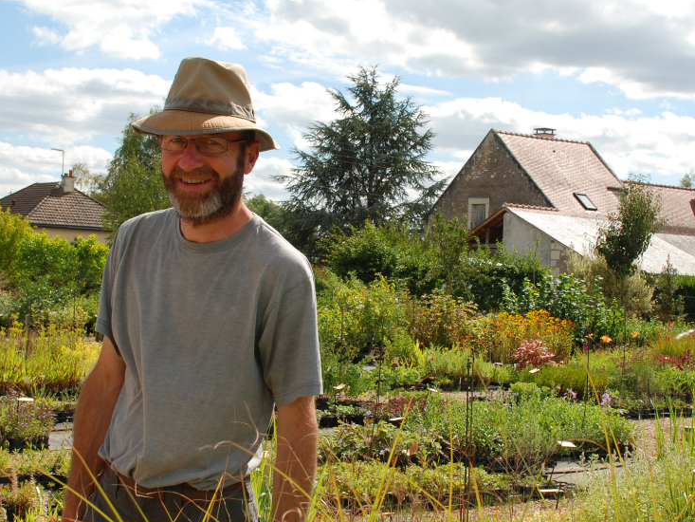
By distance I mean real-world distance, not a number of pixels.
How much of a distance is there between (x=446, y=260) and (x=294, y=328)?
1673 cm

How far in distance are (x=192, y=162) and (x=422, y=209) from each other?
1326 inches

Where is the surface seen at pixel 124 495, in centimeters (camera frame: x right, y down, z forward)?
(-62, 65, 220)

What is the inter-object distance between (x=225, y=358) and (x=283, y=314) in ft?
0.64

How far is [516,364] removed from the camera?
438 inches

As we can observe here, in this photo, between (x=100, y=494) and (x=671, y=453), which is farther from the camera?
(x=671, y=453)

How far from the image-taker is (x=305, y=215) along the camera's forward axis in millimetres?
34185

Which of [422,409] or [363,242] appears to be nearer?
[422,409]

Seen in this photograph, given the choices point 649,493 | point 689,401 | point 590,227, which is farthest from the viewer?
point 590,227

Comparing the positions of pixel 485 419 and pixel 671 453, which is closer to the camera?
pixel 671 453

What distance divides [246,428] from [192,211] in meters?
0.60

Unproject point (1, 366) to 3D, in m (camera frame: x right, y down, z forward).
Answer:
(-3.76, 1.15, 8.64)

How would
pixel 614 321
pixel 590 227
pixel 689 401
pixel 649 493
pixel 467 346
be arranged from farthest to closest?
pixel 590 227
pixel 614 321
pixel 467 346
pixel 689 401
pixel 649 493

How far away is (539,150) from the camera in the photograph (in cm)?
3384

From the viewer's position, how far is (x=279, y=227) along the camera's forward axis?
3434 cm

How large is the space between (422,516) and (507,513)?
27.6 inches

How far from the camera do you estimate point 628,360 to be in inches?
397

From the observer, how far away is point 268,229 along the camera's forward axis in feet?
7.16

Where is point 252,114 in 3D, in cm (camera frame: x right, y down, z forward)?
(-27, -42, 229)

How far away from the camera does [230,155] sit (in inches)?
86.7

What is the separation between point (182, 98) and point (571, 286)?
14.5 metres

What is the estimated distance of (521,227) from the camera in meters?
24.1

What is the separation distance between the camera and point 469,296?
1714 cm
